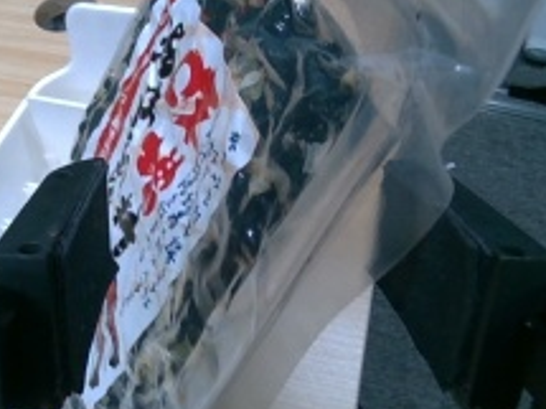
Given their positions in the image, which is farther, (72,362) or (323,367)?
(323,367)

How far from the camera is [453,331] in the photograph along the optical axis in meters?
0.083

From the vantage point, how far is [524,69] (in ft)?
4.270

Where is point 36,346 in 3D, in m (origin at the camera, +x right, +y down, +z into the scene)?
(-0.032, 0.020, 0.073)

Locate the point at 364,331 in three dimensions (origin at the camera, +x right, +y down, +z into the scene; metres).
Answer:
(0.042, 0.060, 0.275)

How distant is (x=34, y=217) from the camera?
0.256 feet

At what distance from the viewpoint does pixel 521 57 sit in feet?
4.327

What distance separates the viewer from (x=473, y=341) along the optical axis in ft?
0.263

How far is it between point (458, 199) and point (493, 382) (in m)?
0.026

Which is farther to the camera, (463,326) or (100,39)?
(100,39)

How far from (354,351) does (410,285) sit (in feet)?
0.598

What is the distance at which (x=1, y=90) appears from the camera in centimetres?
35.1

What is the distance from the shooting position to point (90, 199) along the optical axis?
8.6cm

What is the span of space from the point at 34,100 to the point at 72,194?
8.21 inches

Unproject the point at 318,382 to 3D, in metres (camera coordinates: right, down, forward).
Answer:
(0.020, 0.080, 0.259)

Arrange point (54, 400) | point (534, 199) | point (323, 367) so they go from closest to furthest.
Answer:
point (54, 400) → point (323, 367) → point (534, 199)

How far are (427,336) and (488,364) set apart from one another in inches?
0.42

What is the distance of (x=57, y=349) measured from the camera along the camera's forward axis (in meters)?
0.073

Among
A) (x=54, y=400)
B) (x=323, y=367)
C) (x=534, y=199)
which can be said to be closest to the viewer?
(x=54, y=400)

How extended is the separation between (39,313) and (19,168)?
0.231m

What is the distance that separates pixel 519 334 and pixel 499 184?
3.634 ft

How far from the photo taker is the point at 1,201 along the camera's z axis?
0.264m

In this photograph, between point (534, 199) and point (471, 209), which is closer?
point (471, 209)
